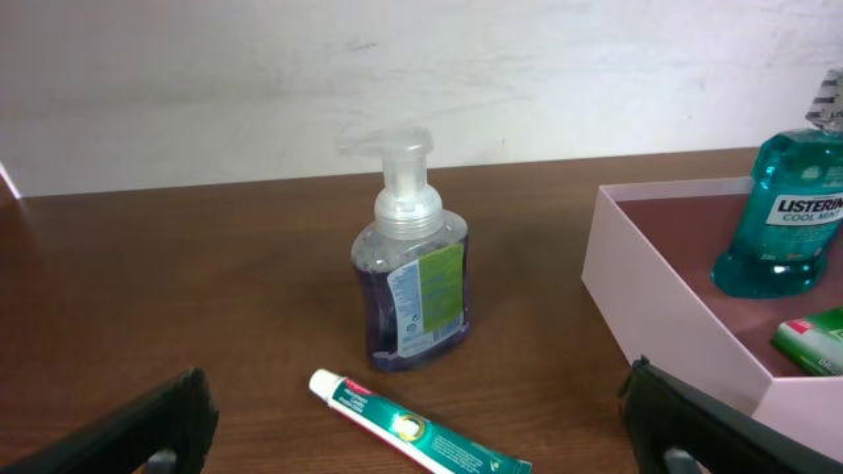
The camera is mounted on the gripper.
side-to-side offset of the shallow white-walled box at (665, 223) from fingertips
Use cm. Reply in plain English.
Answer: Measured left/right from the fingertips, the shallow white-walled box sits 19.9 centimeters right.
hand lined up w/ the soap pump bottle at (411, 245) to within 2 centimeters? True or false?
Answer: false
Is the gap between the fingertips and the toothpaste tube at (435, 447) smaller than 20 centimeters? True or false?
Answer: true
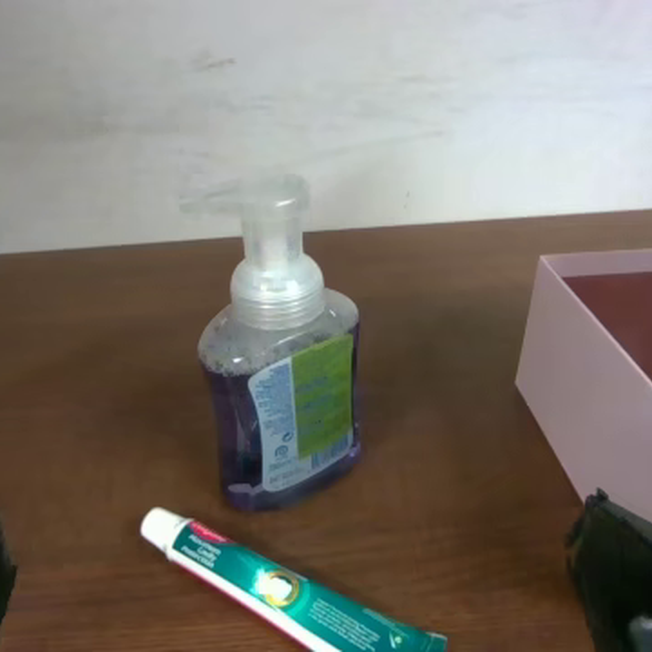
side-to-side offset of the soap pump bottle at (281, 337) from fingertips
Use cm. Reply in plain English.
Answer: Measured left/right from the fingertips, the soap pump bottle at (281, 337) sits 0.6 centimeters left.
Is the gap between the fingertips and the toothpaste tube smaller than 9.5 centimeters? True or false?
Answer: false
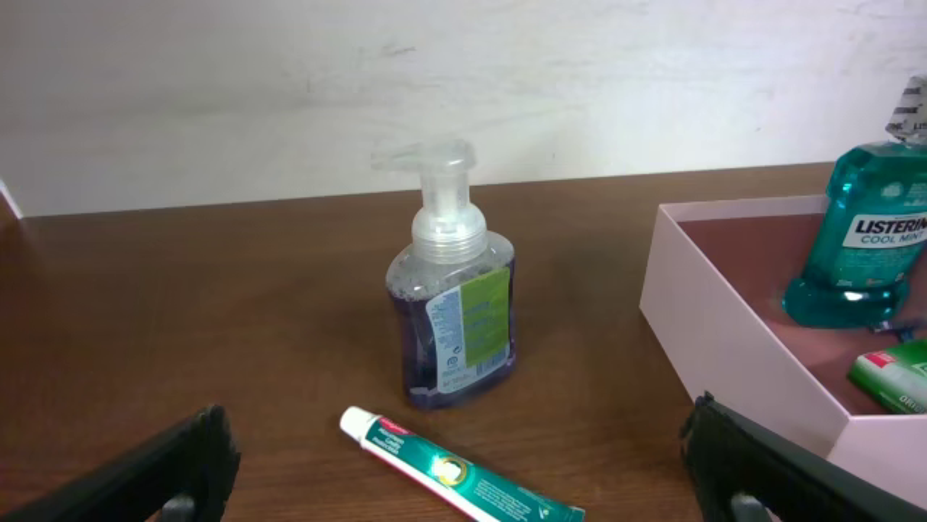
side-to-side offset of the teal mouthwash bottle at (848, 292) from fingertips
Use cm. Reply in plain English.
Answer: Measured left/right from the fingertips, the teal mouthwash bottle at (848, 292) sits 27.1 centimeters right.
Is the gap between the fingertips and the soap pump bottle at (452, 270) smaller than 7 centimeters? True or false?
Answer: false
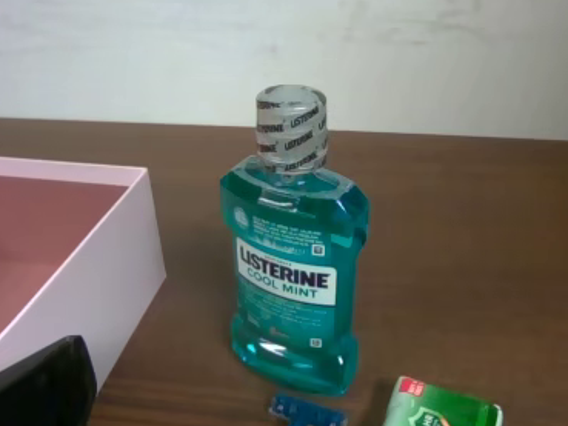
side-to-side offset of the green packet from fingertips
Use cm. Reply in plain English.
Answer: Measured left/right from the fingertips, the green packet sits 5.3 centimeters right.
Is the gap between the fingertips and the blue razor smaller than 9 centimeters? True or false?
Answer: false
